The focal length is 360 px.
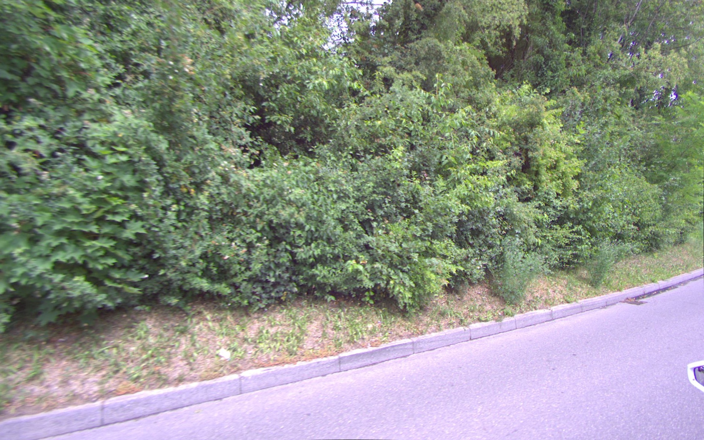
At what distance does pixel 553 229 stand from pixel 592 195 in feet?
3.50

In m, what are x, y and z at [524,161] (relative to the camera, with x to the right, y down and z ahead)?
(3.45, -1.21, 7.35)

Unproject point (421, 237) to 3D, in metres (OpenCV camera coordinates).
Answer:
(0.89, 0.18, 4.81)

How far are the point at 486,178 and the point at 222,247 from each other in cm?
408

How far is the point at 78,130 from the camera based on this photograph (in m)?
3.02

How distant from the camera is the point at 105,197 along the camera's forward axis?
308 cm

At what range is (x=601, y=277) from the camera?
788 cm

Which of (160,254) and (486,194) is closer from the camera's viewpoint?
(160,254)

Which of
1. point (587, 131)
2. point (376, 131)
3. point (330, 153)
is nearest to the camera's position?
point (330, 153)

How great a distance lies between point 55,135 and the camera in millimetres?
2960

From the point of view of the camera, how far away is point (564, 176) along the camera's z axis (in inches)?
278

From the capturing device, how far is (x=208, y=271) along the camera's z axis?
148 inches

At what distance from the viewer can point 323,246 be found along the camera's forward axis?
414cm

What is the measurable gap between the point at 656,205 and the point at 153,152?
1267 centimetres

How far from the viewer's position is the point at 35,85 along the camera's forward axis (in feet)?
10.1

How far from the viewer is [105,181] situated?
308 centimetres

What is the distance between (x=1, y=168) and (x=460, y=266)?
509 centimetres

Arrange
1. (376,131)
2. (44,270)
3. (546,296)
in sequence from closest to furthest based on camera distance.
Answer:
(44,270) → (376,131) → (546,296)

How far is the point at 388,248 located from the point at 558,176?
184 inches

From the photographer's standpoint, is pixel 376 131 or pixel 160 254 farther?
pixel 376 131

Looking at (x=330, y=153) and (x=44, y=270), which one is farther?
(x=330, y=153)

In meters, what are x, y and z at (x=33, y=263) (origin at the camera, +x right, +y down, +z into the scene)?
(-2.31, 0.28, 2.60)

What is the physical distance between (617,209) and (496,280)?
4.95 m
